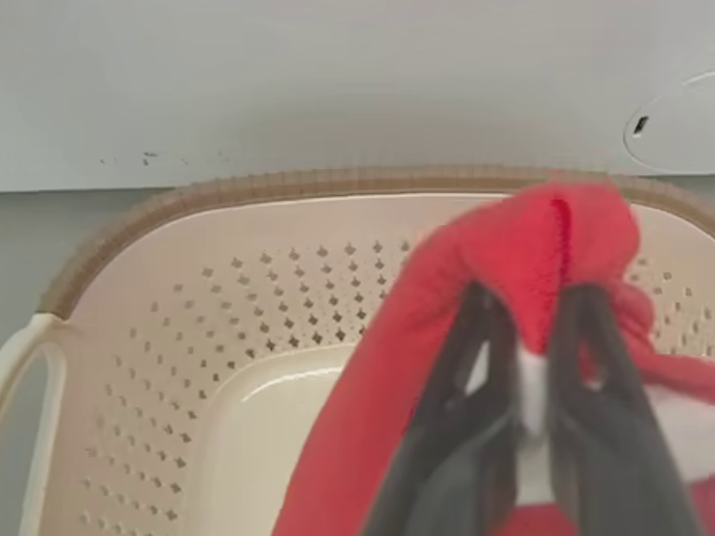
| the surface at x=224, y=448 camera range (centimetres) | 45.8 |
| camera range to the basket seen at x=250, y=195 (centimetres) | 34.9 |
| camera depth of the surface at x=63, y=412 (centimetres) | 34.1 |
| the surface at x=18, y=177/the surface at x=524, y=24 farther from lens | surface at x=18, y=177 |
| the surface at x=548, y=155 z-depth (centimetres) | 44.7 |
